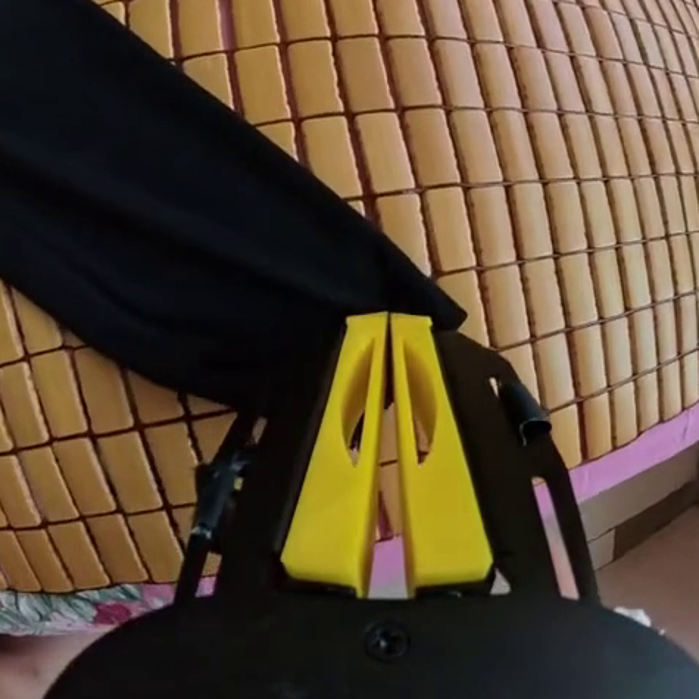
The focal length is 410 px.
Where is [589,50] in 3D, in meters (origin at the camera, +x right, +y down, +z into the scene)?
(0.160, -0.202, 0.202)

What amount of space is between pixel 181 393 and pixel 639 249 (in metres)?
0.289

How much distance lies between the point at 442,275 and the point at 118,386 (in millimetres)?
171

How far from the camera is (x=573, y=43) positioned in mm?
200

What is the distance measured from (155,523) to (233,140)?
196mm

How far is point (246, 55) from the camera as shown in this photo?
0.561 feet

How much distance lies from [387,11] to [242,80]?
0.298 feet

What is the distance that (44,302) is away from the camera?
0.561 ft

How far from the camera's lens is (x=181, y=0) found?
16.0 cm

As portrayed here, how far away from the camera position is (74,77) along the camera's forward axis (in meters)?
0.156

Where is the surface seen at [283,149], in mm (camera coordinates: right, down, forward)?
(-33, -95, 182)

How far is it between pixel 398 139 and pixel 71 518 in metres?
0.266

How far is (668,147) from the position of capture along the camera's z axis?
22.1cm

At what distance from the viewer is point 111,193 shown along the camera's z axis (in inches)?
6.58

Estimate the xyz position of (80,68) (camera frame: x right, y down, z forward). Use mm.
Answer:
(-143, -139, 156)

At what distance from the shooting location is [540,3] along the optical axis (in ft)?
0.630

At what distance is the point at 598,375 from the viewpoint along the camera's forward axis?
22.8 centimetres

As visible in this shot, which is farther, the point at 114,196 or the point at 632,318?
the point at 632,318

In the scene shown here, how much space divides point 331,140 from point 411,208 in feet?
0.170
